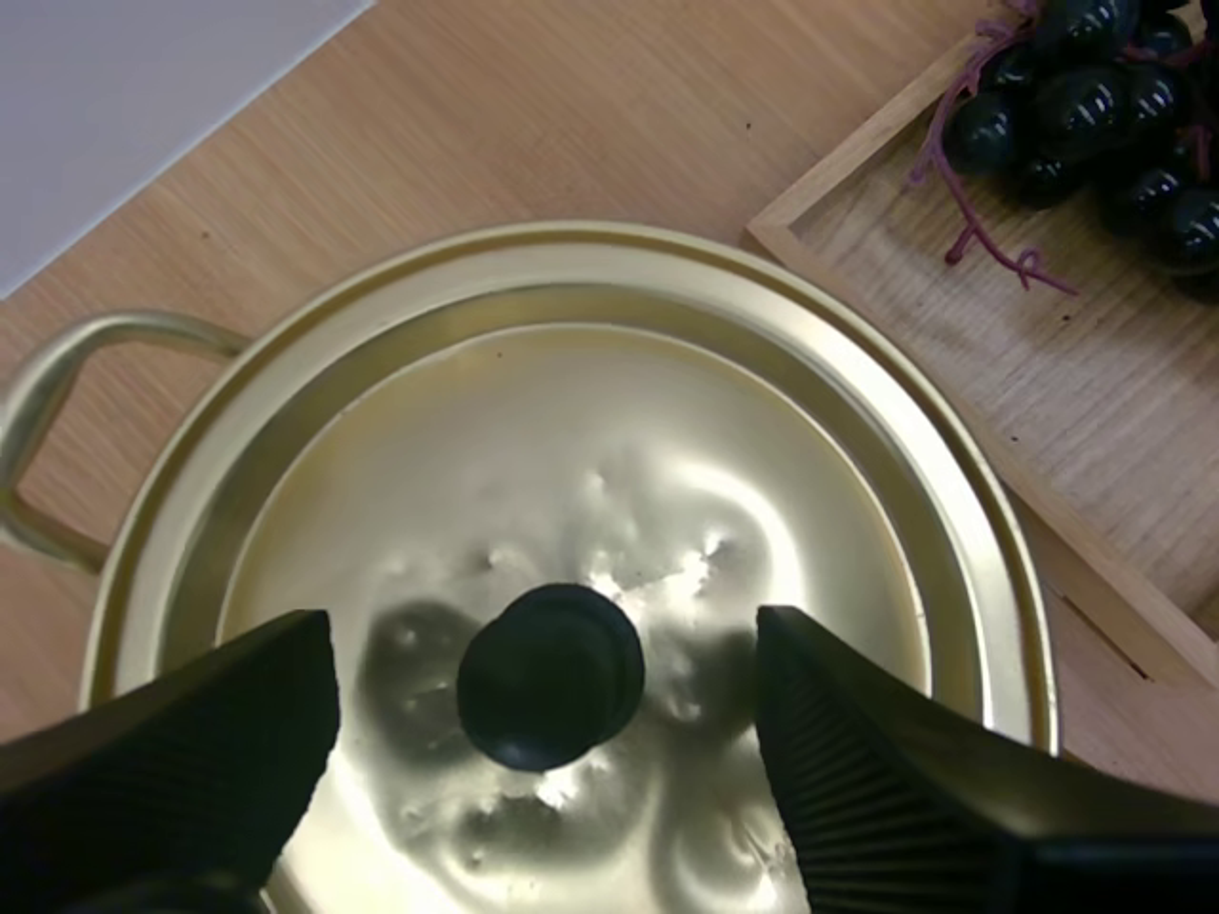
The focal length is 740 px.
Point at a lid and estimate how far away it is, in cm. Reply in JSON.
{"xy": [619, 410], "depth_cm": 14.3}
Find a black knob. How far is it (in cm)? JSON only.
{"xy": [553, 675], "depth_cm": 10.5}
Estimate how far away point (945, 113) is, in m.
0.187
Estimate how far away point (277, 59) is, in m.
0.236
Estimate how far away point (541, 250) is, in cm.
14.4
